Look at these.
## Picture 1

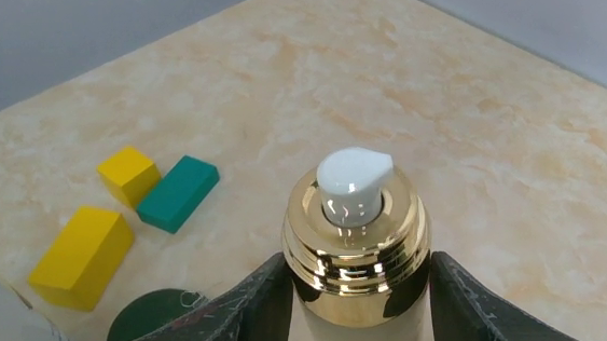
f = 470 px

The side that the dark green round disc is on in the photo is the left.
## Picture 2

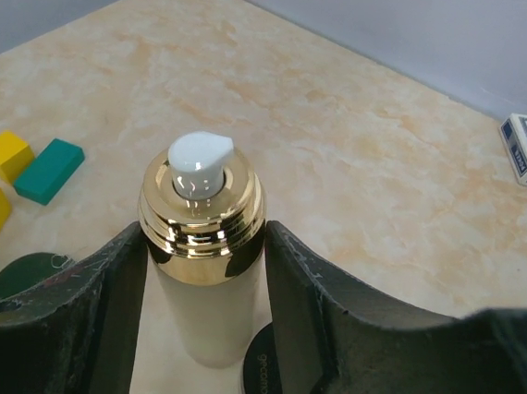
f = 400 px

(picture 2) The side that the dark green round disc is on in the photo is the left.
